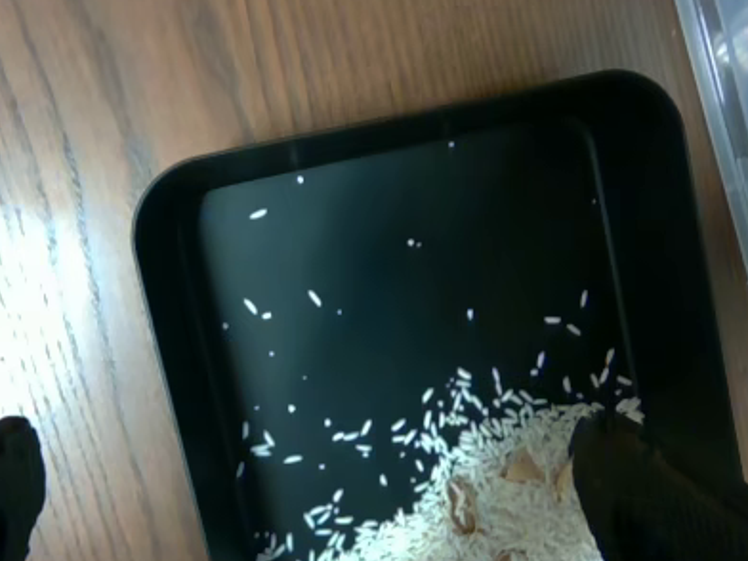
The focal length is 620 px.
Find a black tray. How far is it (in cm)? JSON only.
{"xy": [531, 180], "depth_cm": 24.2}
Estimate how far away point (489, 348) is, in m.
0.244
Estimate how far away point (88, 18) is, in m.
0.227
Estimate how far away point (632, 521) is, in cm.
7.9
